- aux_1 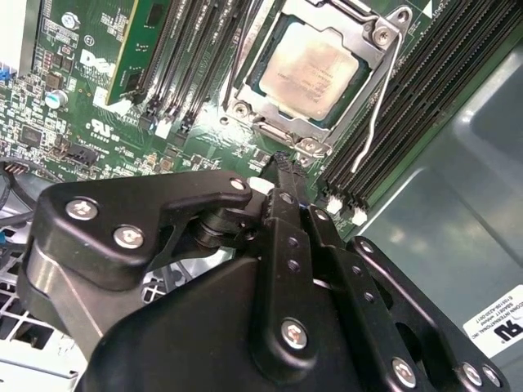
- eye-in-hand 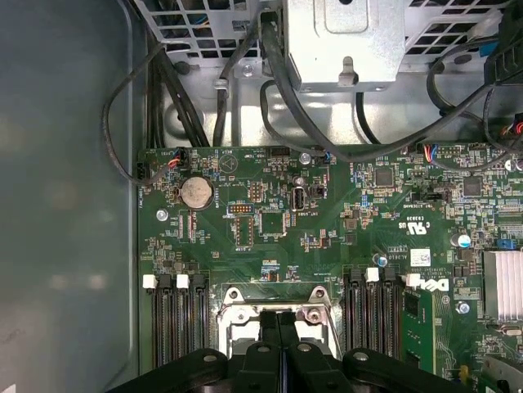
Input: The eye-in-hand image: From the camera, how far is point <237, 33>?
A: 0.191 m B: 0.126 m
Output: A: 0.191 m
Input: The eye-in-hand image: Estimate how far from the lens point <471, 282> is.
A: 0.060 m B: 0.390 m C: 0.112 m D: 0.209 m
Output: D: 0.209 m
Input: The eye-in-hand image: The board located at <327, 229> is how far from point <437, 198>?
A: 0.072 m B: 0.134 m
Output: A: 0.072 m
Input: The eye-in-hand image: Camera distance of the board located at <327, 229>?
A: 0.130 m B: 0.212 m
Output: B: 0.212 m
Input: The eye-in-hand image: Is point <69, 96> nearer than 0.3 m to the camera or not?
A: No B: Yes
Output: B: Yes
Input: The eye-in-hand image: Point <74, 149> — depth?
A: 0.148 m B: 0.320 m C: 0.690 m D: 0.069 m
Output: A: 0.148 m
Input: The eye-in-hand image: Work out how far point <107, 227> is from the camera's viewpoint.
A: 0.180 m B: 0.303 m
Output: A: 0.180 m
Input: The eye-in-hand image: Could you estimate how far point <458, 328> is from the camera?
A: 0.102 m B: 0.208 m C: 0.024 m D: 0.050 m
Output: B: 0.208 m
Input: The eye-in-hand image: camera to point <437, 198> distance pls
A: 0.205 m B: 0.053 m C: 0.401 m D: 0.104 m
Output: A: 0.205 m
